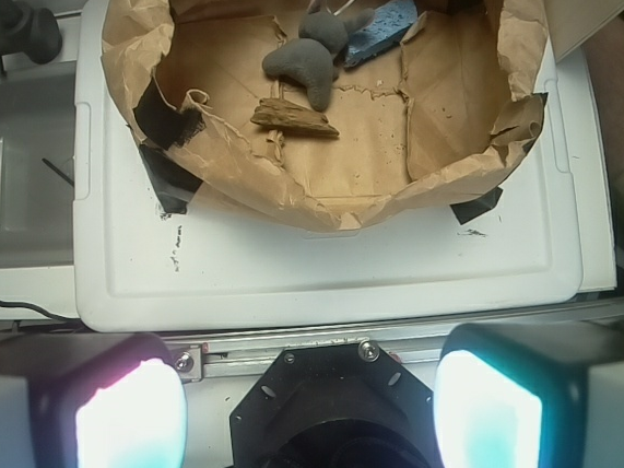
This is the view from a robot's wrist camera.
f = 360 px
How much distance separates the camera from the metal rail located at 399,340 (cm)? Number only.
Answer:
27.6
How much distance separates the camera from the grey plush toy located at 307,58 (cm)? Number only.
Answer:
25.4
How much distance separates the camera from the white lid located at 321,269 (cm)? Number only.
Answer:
27.9
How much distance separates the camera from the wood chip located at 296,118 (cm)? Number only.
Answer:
26.3
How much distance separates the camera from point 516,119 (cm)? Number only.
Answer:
16.5
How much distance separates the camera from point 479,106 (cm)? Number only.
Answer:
27.1
